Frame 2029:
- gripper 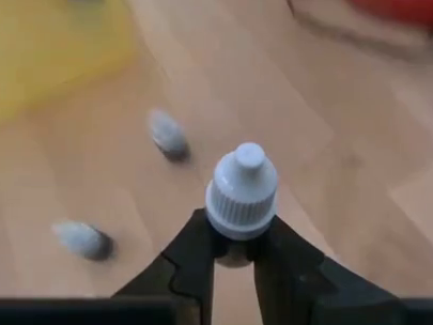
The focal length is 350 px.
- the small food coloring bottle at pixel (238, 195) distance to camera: 8.1 centimetres.
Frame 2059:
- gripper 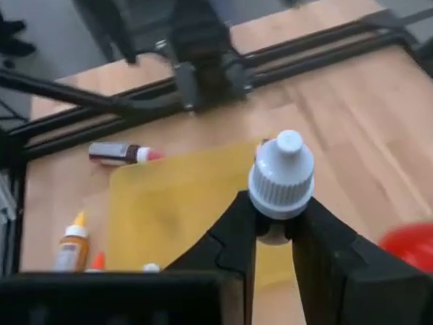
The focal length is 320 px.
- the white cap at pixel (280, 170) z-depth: 7.8 centimetres.
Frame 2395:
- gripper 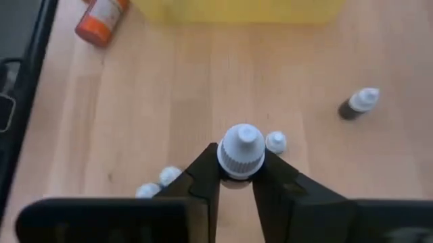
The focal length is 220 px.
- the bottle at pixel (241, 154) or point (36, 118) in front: The bottle at pixel (241, 154).
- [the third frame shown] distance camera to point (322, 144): 20.8 centimetres.
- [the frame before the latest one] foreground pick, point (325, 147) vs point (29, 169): Point (325, 147).
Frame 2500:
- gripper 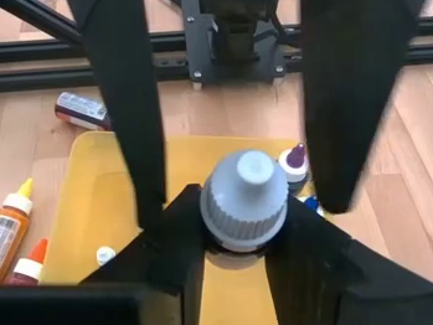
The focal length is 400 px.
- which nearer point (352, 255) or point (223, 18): Point (352, 255).
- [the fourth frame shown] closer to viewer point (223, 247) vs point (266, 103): Point (223, 247).
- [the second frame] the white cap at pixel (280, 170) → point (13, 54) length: 257.0 centimetres.
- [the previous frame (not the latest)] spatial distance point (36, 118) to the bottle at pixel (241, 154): 30.2 centimetres.
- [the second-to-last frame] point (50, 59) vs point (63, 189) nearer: Point (63, 189).
